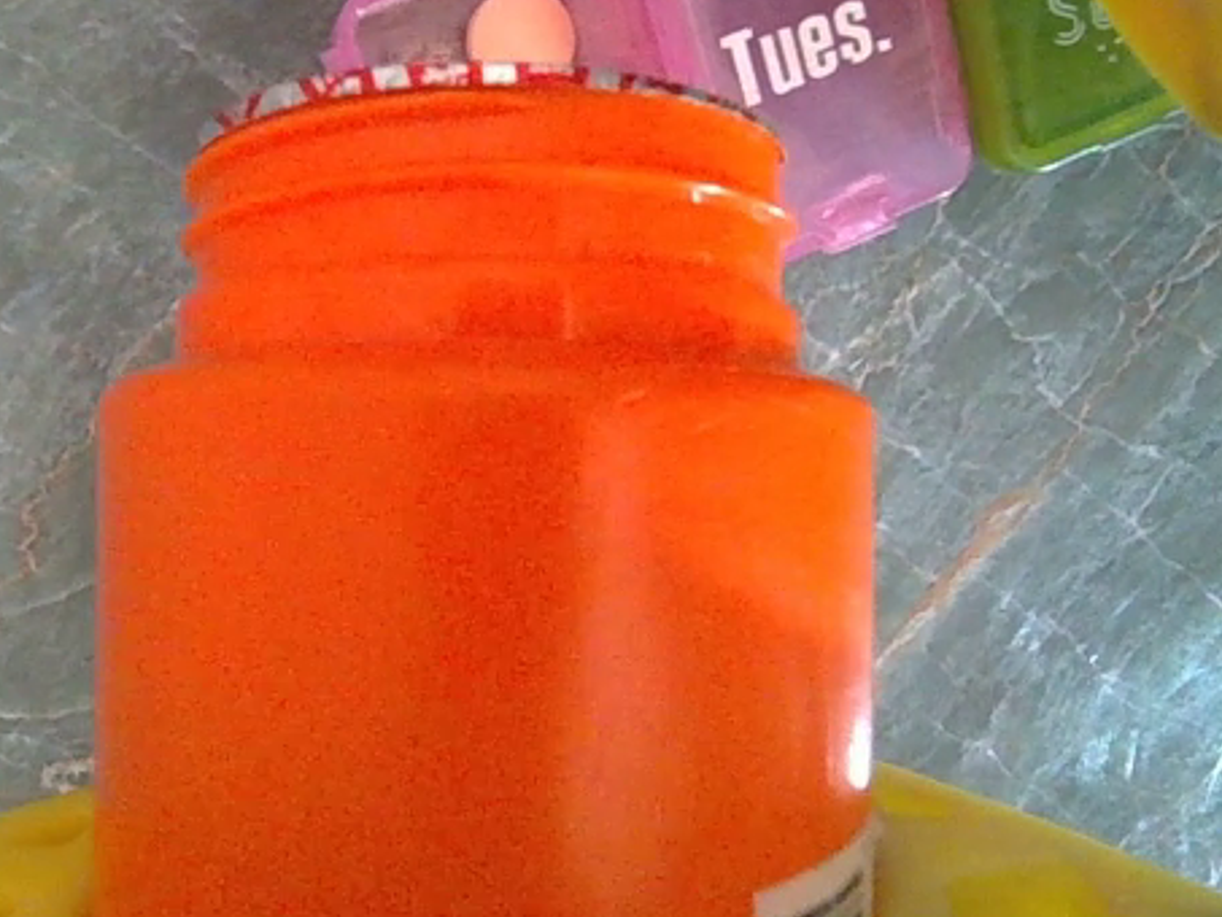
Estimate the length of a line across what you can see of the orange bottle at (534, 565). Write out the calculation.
Real span: about 4.7 cm
Endpoints: (98, 559), (872, 570)
Span in the image = sqrt((872 - 98)^2 + (570 - 559)^2) = 774 px
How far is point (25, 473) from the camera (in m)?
0.123
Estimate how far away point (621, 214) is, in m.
0.060
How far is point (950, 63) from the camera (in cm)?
10.2
